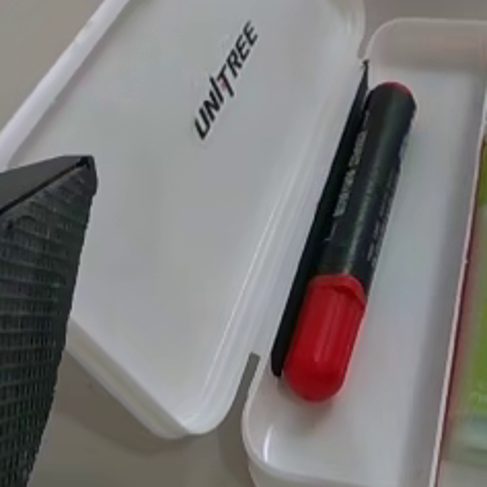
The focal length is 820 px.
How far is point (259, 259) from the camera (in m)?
0.238
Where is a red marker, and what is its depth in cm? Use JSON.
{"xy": [317, 364], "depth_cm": 22.1}
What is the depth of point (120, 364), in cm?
18.7
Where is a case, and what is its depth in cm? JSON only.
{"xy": [206, 83], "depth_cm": 23.6}
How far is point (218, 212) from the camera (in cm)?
22.8
